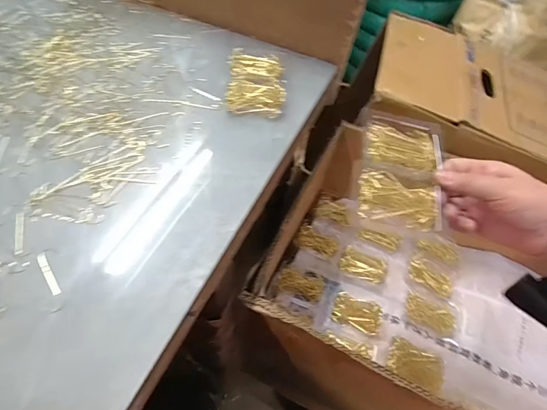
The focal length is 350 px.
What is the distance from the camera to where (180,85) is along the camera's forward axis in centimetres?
47.0

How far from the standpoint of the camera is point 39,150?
0.378m

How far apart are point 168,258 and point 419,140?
28.1 cm

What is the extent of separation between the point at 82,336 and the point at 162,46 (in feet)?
1.383

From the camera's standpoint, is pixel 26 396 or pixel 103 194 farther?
pixel 103 194

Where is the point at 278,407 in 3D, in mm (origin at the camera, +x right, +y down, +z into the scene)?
(10, 521, 904)

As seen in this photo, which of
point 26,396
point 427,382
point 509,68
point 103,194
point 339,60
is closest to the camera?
point 26,396

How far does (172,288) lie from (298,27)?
0.430 metres

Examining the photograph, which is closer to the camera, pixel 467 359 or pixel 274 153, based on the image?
pixel 274 153

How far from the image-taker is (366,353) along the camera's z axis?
498mm

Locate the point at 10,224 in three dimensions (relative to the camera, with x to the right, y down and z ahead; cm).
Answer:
(-25.1, 1.9, 32.1)

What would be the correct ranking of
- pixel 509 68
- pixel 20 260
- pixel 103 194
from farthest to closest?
pixel 509 68, pixel 103 194, pixel 20 260

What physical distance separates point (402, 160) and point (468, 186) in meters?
0.063

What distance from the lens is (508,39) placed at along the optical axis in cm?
115.6

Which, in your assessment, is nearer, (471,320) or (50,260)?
(50,260)

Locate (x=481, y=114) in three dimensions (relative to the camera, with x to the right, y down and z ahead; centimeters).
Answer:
(36.7, -16.0, 64.6)

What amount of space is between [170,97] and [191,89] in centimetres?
3.2

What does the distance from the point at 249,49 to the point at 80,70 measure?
0.237 meters

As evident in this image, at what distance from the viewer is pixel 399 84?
63.4 centimetres

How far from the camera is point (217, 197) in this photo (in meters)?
0.372

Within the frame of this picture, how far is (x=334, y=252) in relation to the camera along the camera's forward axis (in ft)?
1.954

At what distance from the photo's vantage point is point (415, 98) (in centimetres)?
61.9

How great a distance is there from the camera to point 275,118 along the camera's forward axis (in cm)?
44.1
